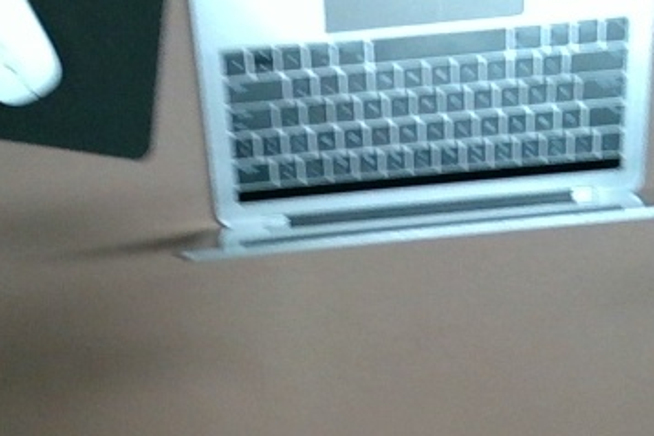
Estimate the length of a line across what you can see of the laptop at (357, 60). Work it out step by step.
Physical span ≈ 30.5 cm
Edge pixels: (198, 76), (652, 33)
Span in the image = √((652 - 198)² + (76 - 33)²) = 456 px
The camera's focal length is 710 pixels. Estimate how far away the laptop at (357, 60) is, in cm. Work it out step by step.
Distance from the camera = focal length · physical span / span in the image = 710 · 30.5 / 456 = 47.5 cm
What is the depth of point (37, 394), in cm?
55.1
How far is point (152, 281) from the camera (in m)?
0.524
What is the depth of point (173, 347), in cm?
54.1
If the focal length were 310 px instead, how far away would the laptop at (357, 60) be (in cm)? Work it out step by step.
Distance from the camera = focal length · physical span / span in the image = 310 · 30.5 / 456 = 20.7 cm
